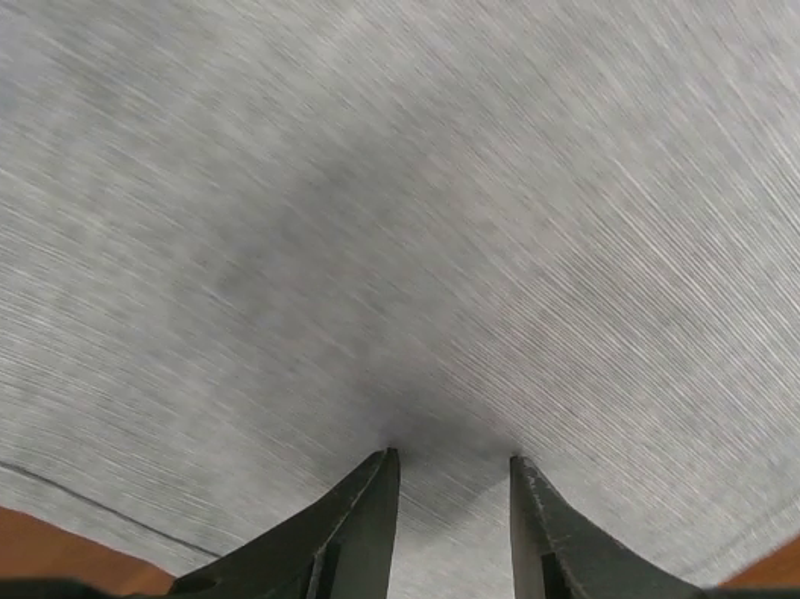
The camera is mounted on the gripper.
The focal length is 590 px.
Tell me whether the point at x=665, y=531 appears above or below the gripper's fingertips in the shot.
The point at x=665, y=531 appears below the gripper's fingertips in the shot.
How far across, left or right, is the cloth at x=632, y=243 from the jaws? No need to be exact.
4 centimetres right, approximately.
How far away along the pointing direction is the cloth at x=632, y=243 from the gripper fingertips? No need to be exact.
Approx. 3 centimetres.
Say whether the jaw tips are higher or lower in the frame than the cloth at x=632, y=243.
The jaw tips are lower in the frame.
